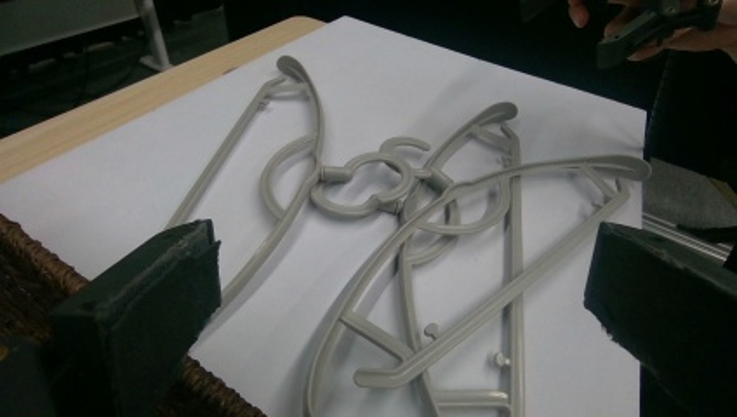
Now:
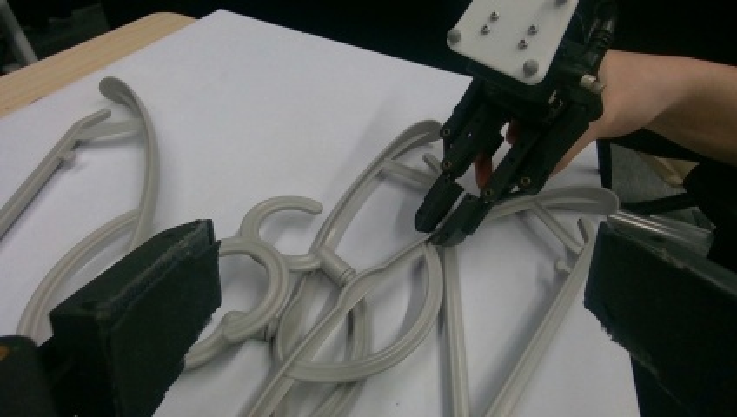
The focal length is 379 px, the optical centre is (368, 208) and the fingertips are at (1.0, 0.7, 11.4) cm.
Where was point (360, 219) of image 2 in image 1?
[456, 157]
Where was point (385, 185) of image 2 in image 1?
[472, 141]
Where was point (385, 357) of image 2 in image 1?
[472, 226]
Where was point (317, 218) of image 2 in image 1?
[426, 153]
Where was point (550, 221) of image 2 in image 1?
[593, 176]
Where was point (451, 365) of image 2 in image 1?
[511, 248]
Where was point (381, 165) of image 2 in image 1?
[470, 129]
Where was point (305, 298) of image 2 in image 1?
[418, 195]
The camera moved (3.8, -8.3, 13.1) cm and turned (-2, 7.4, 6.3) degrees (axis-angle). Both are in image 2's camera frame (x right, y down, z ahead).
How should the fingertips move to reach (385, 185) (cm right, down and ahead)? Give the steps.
Match in image 1: (472, 141)
Lens distortion: small
Corrected for the turn = (472, 141) rotated by (2, -7.4, -6.3) degrees = (413, 121)
Shift in y = 121 - 185 = -64 px
Pixels from centre = 121 - 208 = -87 px
Depth = (focal length · move down - pixels from centre · move ahead) / shift = (379 · (-8.3) - (-87) · 13.1) / (-64) = (-3145.7 - (-1139.7)) / (-64) = -2006 / (-64) = 31.3 cm
Right of the camera = (x - centre x) · depth / focal length = (385 - 368) · 31.3 / 379 = 1.4 cm
Down from the camera = (y - centre y) · depth / focal length = (185 - 208) · 31.3 / 379 = -1.9 cm
From the fingertips = (right, down, depth) - fingertips = (1.4, -1.9, 31.3) - (1.0, 0.7, 11.4) = (0.4, -2.6, 19.9) cm
Would the fingertips close on that exact spot? no
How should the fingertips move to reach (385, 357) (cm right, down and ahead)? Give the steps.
Match in image 1: (472, 226)
Lens distortion: small
Corrected for the turn = (472, 226) rotated by (2, -7.4, -6.3) degrees = (422, 204)
Shift in y = 204 - 357 = -153 px
Pixels from centre = 204 - 208 = -4 px
Depth = (focal length · move down - pixels from centre · move ahead) / shift = (379 · (-8.3) - (-4) · 13.1) / (-153) = (-3145.7 - (-52.4)) / (-153) = -3093.3 / (-153) = 20.2 cm
Right of the camera = (x - centre x) · depth / focal length = (385 - 368) · 20.2 / 379 = 0.9 cm
Down from the camera = (y - centre y) · depth / focal length = (357 - 208) · 20.2 / 379 = 7.9 cm
From the fingertips = (right, down, depth) - fingertips = (0.9, 7.9, 20.2) - (1.0, 0.7, 11.4) = (-0.1, 7.2, 8.8) cm
Would the fingertips close on that exact spot? no
